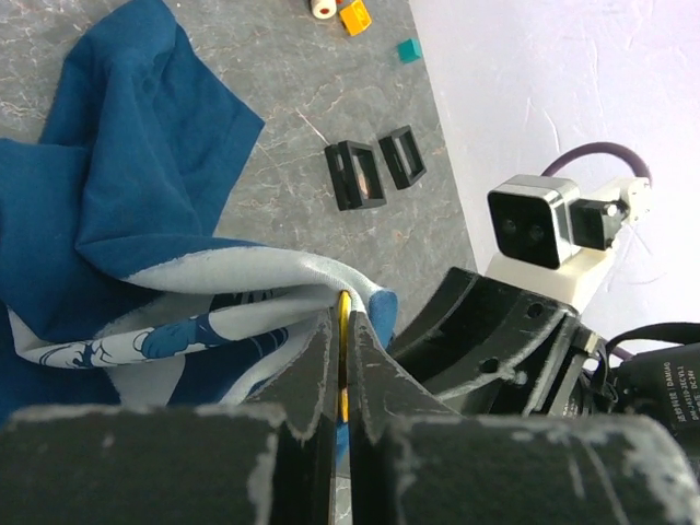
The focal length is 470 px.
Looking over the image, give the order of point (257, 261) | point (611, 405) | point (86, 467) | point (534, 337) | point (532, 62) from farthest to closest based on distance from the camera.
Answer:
point (532, 62) > point (611, 405) > point (534, 337) > point (257, 261) > point (86, 467)

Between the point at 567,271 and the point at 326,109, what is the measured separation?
1.157ft

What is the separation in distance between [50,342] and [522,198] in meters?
0.242

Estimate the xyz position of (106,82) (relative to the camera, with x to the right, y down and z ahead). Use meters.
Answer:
(-0.131, -0.097, 0.253)

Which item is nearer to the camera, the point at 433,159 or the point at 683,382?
the point at 683,382

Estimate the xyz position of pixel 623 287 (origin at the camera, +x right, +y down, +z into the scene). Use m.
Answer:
(0.418, 0.037, 0.715)

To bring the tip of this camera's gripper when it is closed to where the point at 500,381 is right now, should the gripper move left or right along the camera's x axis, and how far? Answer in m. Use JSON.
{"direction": "right", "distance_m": 0.069}

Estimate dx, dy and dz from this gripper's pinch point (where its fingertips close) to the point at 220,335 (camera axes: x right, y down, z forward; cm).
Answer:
(-4.9, 1.0, 3.6)

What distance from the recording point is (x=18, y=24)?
0.264 m

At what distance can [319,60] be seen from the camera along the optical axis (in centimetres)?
52.0

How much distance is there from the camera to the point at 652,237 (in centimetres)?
68.6

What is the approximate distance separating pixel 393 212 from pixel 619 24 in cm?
44.0

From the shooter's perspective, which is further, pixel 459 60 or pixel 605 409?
pixel 459 60

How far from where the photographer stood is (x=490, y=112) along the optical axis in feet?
2.561

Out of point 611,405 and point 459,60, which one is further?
point 459,60

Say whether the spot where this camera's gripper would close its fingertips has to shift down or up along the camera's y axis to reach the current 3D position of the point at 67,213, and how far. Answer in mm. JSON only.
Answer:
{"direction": "up", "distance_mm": 43}

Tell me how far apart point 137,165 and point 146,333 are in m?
0.105

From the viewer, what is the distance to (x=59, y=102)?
263mm

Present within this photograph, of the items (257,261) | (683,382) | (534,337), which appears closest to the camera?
(257,261)

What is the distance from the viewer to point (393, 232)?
1.908 ft

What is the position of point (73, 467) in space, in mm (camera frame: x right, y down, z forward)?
(-18, 14, 31)

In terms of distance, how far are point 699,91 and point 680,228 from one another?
0.610ft

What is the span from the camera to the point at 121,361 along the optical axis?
20.7 cm

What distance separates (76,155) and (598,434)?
0.891 ft

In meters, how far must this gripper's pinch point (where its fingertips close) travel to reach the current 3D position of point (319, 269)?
0.022

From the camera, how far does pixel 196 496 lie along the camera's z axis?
30mm

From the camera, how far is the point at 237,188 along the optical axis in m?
0.381
